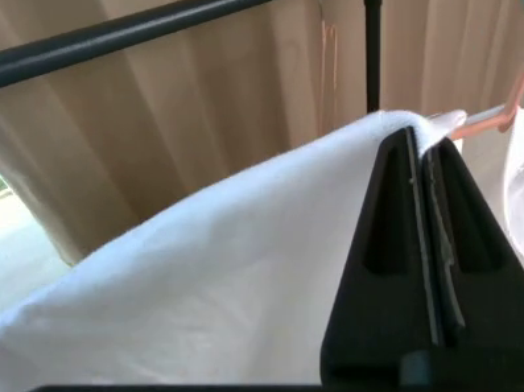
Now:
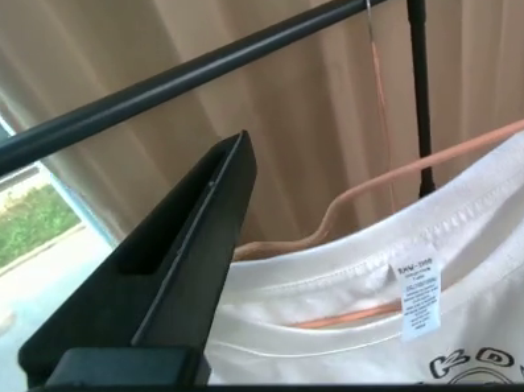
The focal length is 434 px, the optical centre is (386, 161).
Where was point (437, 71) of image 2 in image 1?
[395, 59]
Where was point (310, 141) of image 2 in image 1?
[256, 119]
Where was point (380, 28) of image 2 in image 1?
[334, 8]
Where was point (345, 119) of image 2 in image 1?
[294, 99]
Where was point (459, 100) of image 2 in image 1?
[416, 91]
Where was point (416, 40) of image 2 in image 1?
[370, 23]
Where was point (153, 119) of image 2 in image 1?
[78, 79]
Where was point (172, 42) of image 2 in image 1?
out of view
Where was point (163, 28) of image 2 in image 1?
out of view
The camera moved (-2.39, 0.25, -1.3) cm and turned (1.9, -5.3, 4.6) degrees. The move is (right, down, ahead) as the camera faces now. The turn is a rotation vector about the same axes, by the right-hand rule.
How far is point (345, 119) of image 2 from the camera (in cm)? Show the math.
Same point in image 1: (294, 99)
Lens distortion: small
With the camera's turn undone = (294, 99) rotated by (-1.9, 5.3, -4.6) degrees = (332, 120)
Shift in x = 332 − 345 = -13 px
Pixels from centre = 332 − 386 = -54 px
Depth = (focal length × move right − pixels from centre × move ahead) / shift = (434 × (-2.39) − (-54) × (-1.3)) / (-13) = (-1037.26 − 70.2) / (-13) = -1107.46 / (-13) = 85.2 cm
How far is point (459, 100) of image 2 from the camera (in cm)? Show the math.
Same point in image 1: (416, 91)
Lens distortion: small
With the camera's turn undone = (416, 91) rotated by (-1.9, 5.3, -4.6) degrees = (451, 101)
Shift in x = 451 − 459 = -8 px, too small to triangulate
Depth by eye ≈ 112.6 cm
